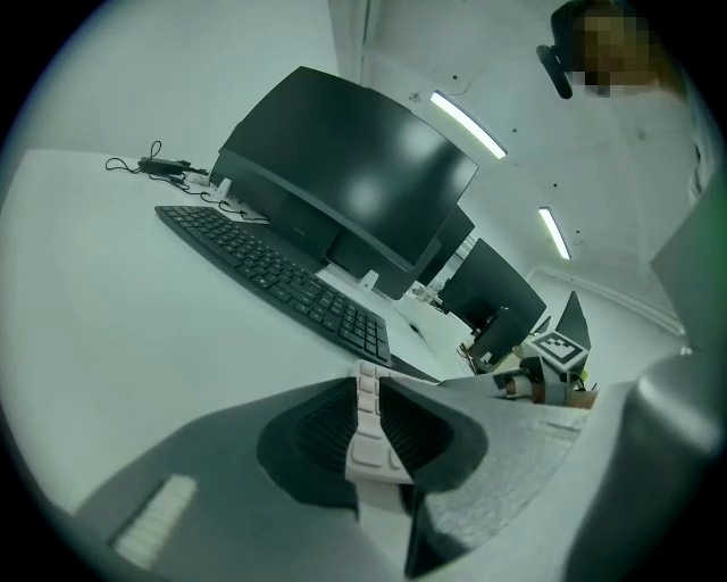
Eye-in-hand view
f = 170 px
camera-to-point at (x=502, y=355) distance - 61.0cm
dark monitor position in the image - (x=351, y=182)
